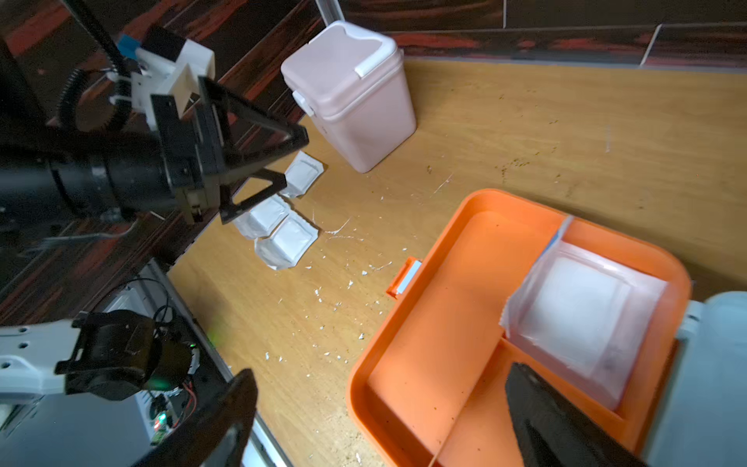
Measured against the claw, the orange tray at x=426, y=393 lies right.
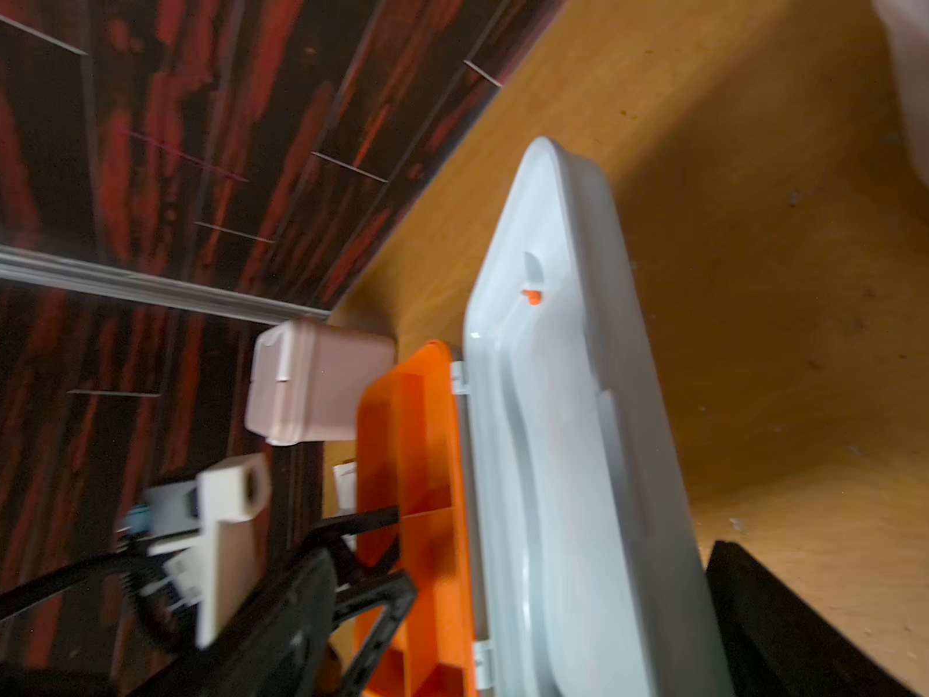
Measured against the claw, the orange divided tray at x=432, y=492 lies left.
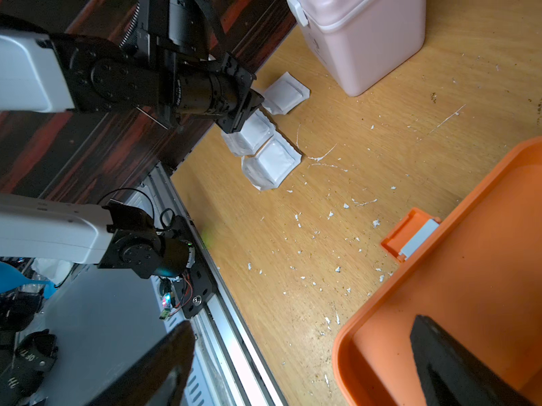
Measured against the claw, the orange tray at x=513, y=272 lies right.
